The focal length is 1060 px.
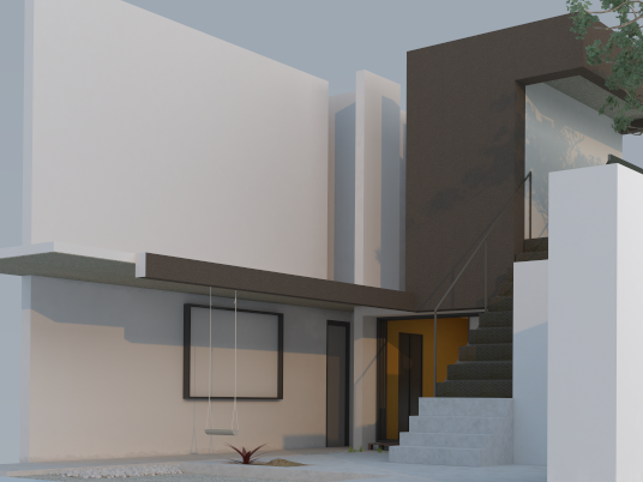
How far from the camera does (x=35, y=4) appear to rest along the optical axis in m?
12.9

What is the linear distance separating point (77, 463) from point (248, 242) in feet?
15.1

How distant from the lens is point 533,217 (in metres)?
14.8

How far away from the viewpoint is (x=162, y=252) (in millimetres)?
14110

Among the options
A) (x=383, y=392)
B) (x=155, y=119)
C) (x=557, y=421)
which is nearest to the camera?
(x=557, y=421)

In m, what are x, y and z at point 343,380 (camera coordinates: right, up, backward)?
(0.36, -2.25, -17.02)

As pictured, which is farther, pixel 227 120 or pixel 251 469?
pixel 227 120

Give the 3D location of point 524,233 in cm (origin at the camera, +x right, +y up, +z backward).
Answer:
(278, 10, -1457)

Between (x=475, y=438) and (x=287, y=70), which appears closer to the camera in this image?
(x=475, y=438)

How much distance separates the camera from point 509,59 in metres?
14.7

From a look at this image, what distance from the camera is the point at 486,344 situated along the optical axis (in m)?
13.0

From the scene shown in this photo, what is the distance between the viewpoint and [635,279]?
708 cm

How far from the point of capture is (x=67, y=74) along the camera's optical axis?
13188 mm

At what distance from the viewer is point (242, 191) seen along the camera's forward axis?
15.5 meters

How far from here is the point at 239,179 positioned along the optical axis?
607 inches

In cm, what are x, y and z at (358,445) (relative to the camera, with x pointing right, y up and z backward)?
(56, -309, -1585)

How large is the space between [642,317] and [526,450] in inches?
183

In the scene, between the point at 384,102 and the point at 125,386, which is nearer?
the point at 125,386

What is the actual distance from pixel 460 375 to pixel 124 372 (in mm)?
4243

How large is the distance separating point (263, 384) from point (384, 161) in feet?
13.4

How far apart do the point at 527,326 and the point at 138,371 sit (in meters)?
5.06

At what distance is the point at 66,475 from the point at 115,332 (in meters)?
2.89

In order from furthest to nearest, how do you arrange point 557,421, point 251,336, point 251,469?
point 251,336, point 251,469, point 557,421
